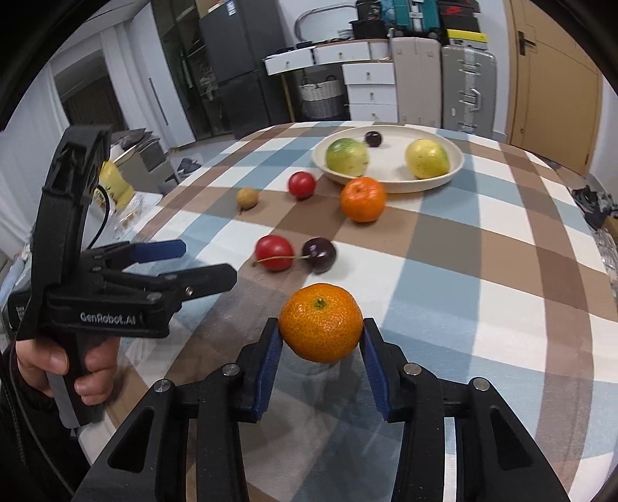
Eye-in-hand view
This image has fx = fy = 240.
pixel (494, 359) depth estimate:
11.4 centimeters
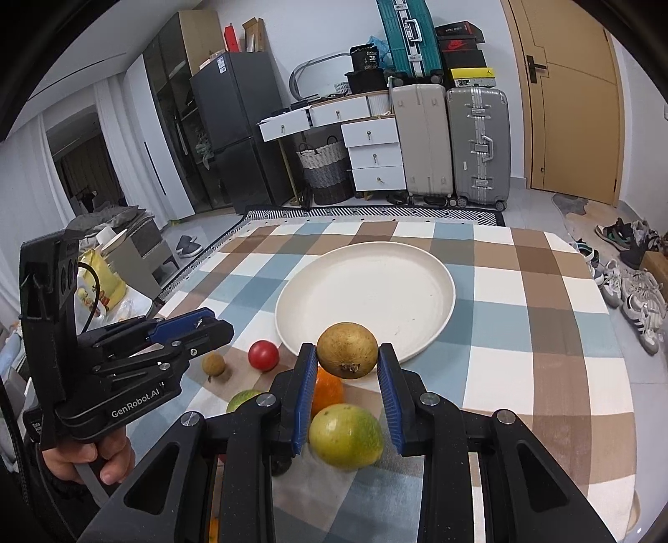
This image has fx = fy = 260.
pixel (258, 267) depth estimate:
41.9 centimeters
